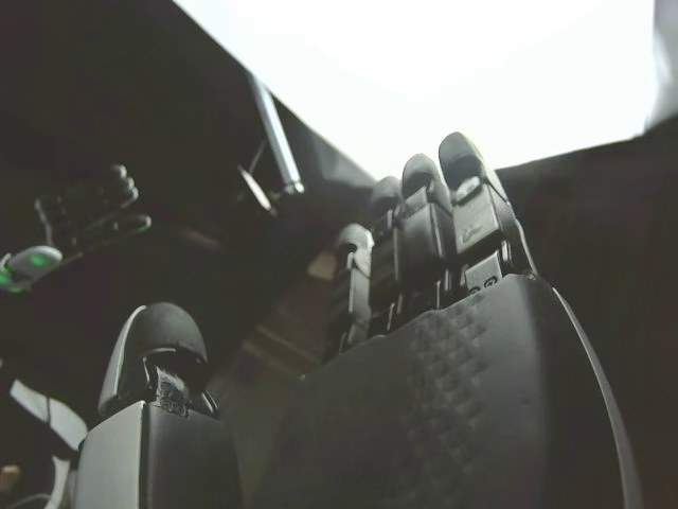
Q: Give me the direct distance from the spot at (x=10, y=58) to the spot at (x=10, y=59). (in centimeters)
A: 0.2 cm
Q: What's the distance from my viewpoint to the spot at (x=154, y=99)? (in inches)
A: 30.5 in
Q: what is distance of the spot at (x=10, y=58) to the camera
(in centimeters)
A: 65.0 cm
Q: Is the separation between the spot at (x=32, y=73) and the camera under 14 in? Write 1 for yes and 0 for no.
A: 0
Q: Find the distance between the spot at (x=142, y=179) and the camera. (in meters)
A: 0.837 m
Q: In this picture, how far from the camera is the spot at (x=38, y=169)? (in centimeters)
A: 75.2 cm
